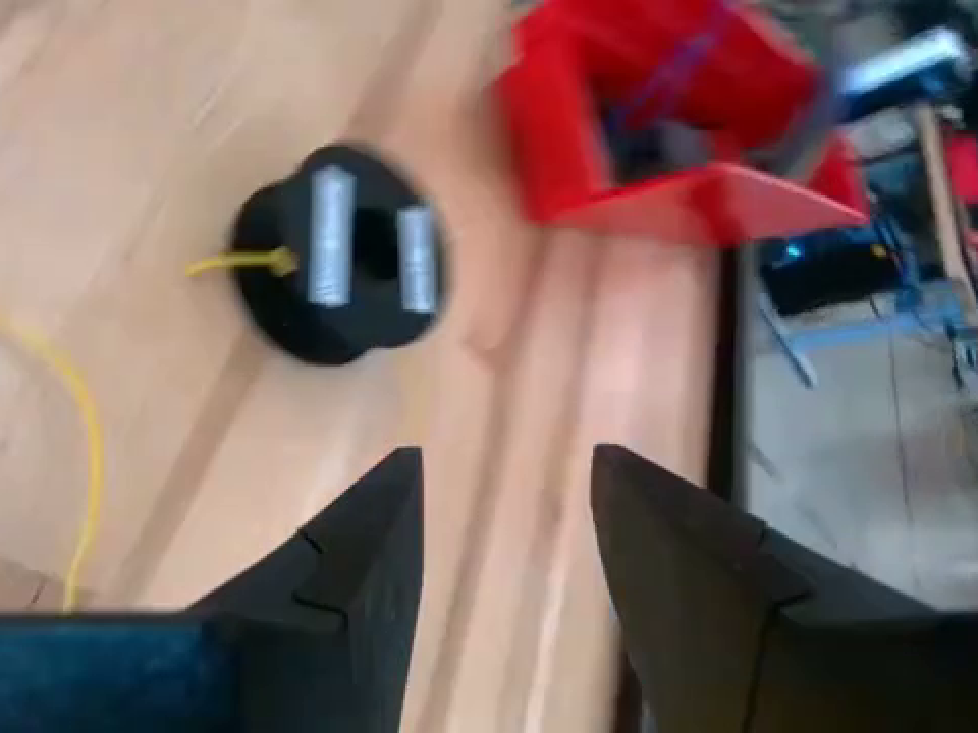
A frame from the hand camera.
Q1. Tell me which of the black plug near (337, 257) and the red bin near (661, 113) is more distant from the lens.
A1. the red bin

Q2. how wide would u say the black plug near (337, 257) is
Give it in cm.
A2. 7 cm

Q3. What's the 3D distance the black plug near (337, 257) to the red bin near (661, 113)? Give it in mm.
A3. 276 mm

